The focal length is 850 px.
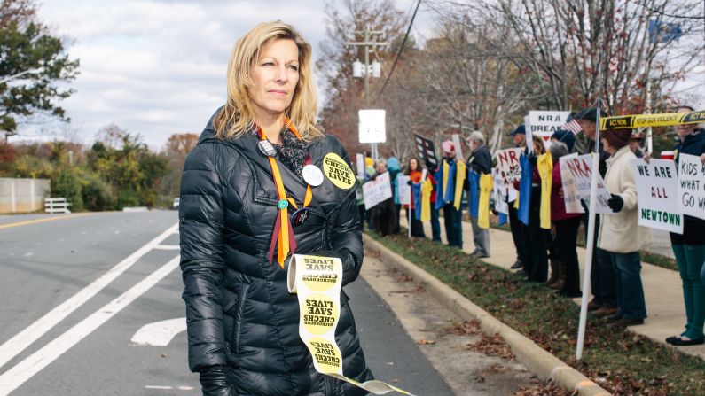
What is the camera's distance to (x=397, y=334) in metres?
8.40

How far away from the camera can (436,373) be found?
6758mm

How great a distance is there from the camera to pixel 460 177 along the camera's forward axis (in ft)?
48.9

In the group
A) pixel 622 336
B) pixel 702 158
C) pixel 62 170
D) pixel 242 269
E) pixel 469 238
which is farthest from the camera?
pixel 62 170

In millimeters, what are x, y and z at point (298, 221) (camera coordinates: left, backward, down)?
(178, -2791, 76)

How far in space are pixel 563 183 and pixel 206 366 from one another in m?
6.86

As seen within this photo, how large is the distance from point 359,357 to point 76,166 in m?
65.1

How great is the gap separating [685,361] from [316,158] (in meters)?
4.47

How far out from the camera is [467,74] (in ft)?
86.2

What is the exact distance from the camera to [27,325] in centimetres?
838

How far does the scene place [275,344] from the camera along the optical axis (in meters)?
2.79

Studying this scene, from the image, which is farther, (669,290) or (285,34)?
(669,290)

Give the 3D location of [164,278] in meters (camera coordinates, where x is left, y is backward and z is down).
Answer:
(2.69, -12.14, 1.15)

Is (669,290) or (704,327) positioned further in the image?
(669,290)

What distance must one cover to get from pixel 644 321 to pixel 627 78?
6397 mm

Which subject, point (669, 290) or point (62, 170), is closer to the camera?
point (669, 290)

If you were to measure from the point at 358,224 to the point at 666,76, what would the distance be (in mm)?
11569

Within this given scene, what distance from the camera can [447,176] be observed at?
615 inches

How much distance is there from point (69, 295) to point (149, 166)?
6720 cm

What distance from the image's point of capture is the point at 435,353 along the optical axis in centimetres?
754

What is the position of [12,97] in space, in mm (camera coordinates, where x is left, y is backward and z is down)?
(21329, -53312, -6293)

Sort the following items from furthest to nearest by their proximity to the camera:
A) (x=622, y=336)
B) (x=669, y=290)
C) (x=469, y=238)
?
(x=469, y=238) → (x=669, y=290) → (x=622, y=336)

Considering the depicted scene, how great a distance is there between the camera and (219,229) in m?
2.79
